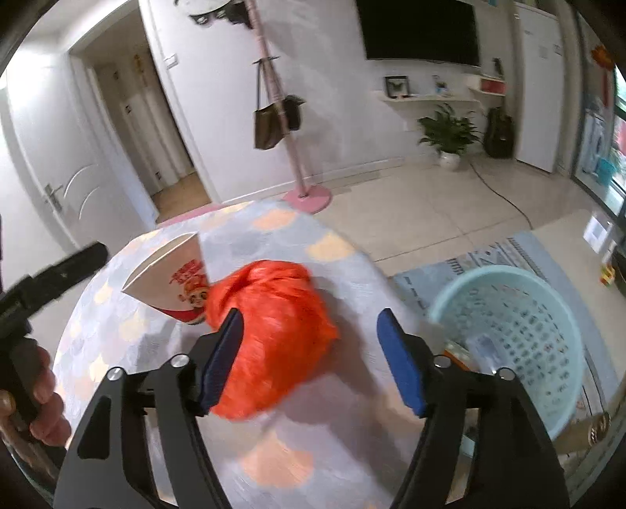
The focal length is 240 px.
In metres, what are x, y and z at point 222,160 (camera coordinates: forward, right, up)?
(1.579, -0.652, 0.684)

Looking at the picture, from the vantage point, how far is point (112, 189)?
1394mm

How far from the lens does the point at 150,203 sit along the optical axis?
2.040 m

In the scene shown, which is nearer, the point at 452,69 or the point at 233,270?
the point at 233,270

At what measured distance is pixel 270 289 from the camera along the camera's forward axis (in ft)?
0.536

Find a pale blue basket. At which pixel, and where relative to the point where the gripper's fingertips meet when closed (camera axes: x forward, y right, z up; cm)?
(509, 341), offset (17.7, 35.6, -12.1)

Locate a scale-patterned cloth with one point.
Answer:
(282, 462)

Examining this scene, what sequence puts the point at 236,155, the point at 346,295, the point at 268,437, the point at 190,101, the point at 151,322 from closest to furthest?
the point at 268,437 < the point at 346,295 < the point at 151,322 < the point at 190,101 < the point at 236,155

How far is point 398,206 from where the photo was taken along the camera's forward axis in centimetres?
145.6

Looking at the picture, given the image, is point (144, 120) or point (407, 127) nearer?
point (407, 127)

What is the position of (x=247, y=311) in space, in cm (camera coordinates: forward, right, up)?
(15.3, -4.3, -3.8)

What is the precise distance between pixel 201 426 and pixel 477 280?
1.212 ft

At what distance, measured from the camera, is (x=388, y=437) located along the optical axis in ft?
0.405

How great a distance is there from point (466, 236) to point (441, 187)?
1.692 feet

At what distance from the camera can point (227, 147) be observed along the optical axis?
4.979 feet

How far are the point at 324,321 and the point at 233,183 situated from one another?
5.872 feet

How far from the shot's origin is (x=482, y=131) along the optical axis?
5.339 ft

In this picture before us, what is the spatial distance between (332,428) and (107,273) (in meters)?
0.447

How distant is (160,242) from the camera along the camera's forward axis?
0.341 metres
